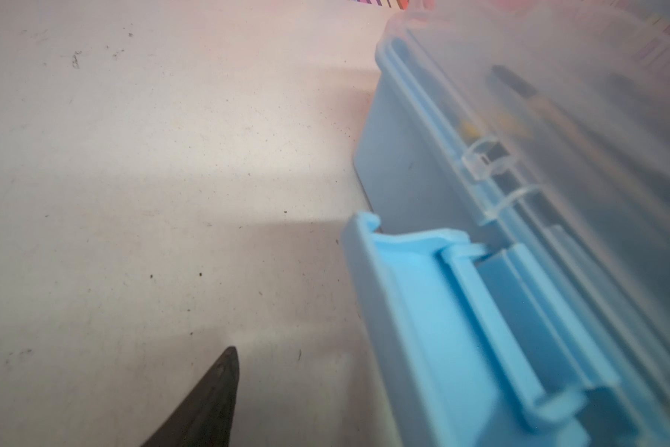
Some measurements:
The distance from the fingertips to the latch seen at (458, 309) is 0.05 m.
